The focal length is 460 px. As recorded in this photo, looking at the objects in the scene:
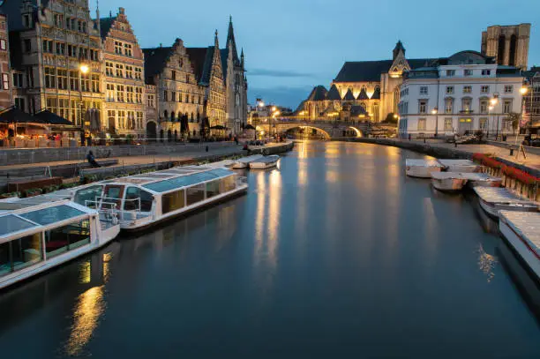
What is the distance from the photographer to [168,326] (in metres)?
9.45

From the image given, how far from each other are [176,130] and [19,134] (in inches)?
944

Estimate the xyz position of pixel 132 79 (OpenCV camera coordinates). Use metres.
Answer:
(-13.12, -9.53, 43.81)

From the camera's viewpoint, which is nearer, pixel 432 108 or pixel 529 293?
pixel 529 293

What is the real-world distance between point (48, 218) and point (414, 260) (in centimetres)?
1046

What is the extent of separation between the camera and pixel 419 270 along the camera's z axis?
42.4ft

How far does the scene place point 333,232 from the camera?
17172 mm

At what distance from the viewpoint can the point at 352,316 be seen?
9.95 meters

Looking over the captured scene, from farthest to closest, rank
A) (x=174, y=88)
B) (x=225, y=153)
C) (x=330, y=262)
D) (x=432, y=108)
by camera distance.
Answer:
(x=432, y=108) > (x=174, y=88) > (x=225, y=153) > (x=330, y=262)

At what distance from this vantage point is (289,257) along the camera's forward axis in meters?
14.1

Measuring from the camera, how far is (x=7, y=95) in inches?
1219

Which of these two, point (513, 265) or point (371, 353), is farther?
point (513, 265)

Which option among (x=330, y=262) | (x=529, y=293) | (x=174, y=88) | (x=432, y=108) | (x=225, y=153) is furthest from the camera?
(x=432, y=108)

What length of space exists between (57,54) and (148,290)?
29801 millimetres

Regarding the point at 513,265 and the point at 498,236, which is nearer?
the point at 513,265

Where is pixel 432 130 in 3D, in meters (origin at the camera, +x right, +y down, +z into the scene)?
(25.45, -7.59, 71.62)

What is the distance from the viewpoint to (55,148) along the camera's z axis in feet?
81.3

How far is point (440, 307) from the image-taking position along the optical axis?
10.4 metres

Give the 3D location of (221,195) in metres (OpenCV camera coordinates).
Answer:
(-2.37, 0.78, 22.58)

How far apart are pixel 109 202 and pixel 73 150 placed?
11.3 meters

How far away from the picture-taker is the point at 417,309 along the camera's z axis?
33.9ft

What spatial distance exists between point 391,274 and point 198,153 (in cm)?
2761

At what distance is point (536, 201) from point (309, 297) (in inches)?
474
